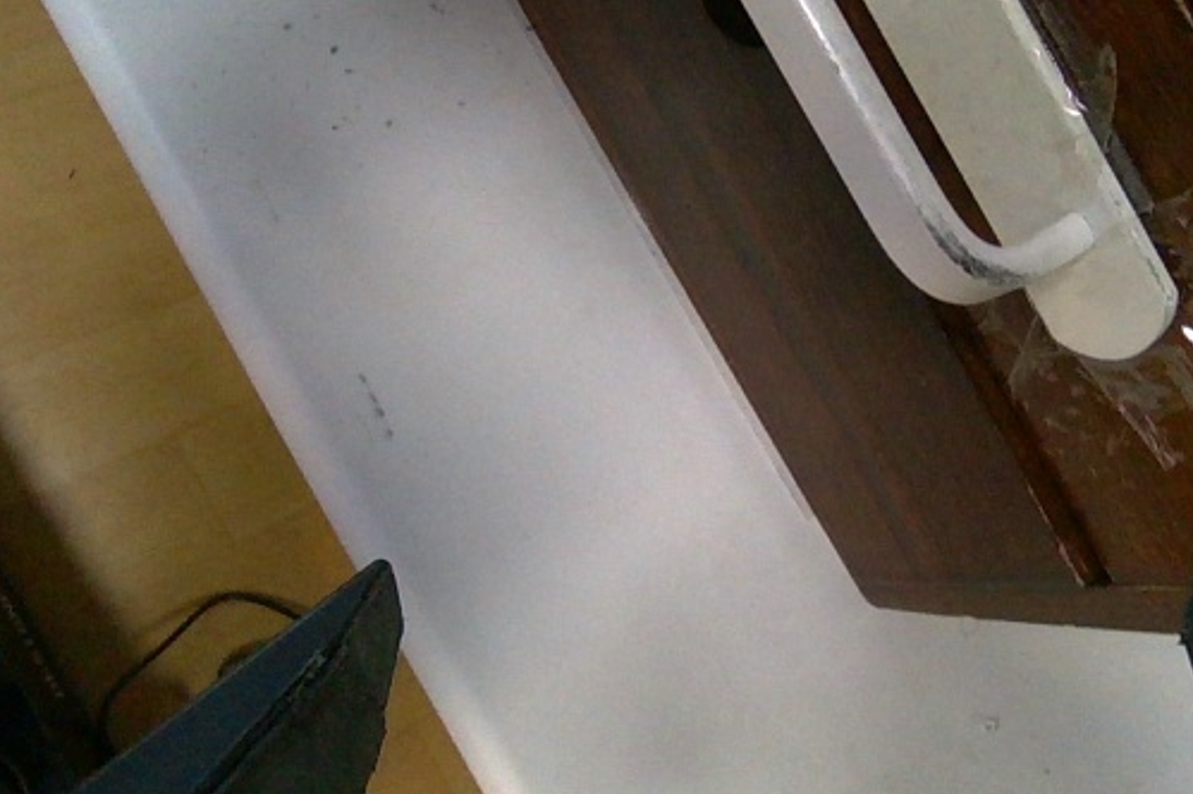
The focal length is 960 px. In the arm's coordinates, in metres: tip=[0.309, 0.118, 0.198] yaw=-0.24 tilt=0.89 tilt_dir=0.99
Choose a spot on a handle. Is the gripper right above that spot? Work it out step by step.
Handle: at (990, 87)
Going straight down, the gripper lands at: (453, 634)
Error right in the image ≈ 0.054 m
Error up in the image ≈ 0.089 m
Image right, in the arm's axes = (cos(yaw), sin(yaw)) = (cos(-0.24), sin(-0.24)) = (0.971, -0.238)
Image up, in the arm's axes = (-sin(yaw), cos(yaw)) = (0.238, 0.971)
Move = error right × image right + error up × image up = 0.054 × (0.971, -0.238) + 0.089 × (0.238, 0.971) = (0.074, 0.074) m
New position = tip + move = (0.309, 0.118) + (0.074, 0.074) = (0.383, 0.192) m
Length of the move = √(0.074² + 0.074²) = 0.105 m
Lined up (within 0.02 m)? 0.105 ≥ 0.02, so no
